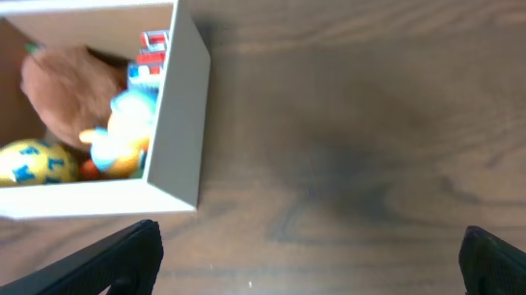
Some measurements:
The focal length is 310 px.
Measured sideways from the fingers, the position of the brown plush toy seen at (71, 83) is 21 cm left.
Measured at the fingertips, my distance to the yellow ball seen at (37, 163) is 29 cm.
The forward distance from the fingertips along the approach axis to the brown plush toy seen at (71, 83) is 20 cm.
